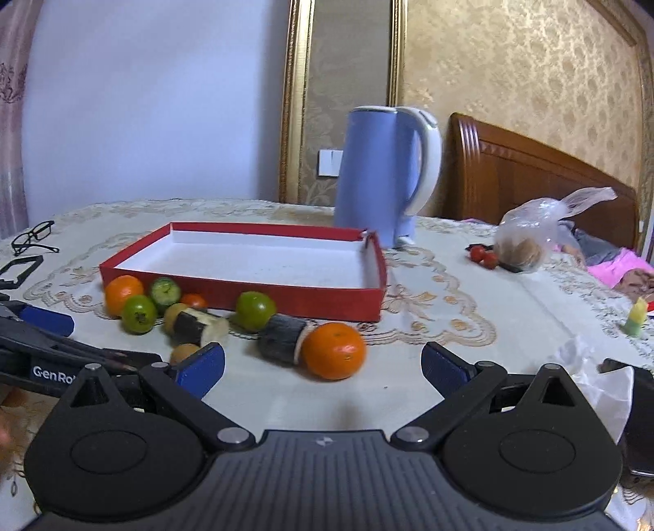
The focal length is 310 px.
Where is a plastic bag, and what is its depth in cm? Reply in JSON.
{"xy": [525, 237], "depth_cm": 36.3}
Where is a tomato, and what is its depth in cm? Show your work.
Position in the image: (255, 306)
Edges: (243, 328), (264, 294)
Apparent size = sqrt((264 - 243)^2 + (328 - 294)^2) = 40 px
Actual size: about 3.2 cm
Distance from the camera = focal length * actual size / apparent size = 310 * 3.2 / 40 = 24.8 cm
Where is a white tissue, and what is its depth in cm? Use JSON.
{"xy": [575, 358], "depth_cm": 16.2}
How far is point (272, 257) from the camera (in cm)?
38.8
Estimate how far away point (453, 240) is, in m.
0.527
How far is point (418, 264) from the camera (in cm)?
40.1
